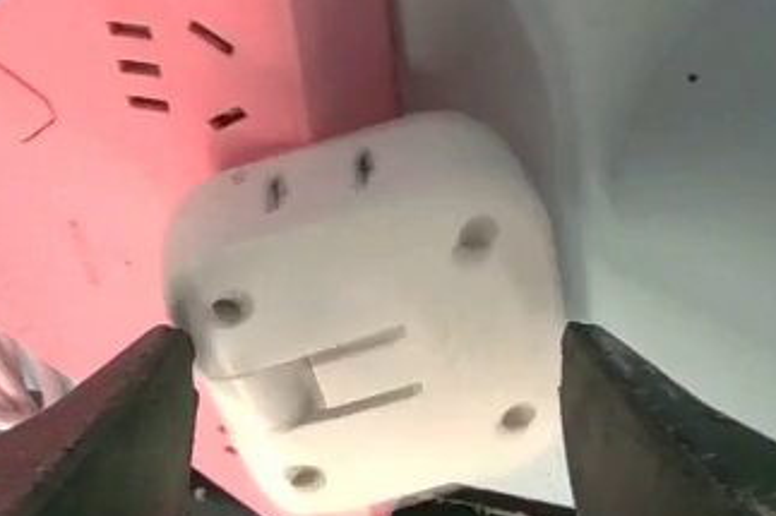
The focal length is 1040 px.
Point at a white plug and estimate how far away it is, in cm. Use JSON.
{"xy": [356, 258], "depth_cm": 13.7}
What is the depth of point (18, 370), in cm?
41.0
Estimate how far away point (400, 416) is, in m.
0.146
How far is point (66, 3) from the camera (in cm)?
15.6
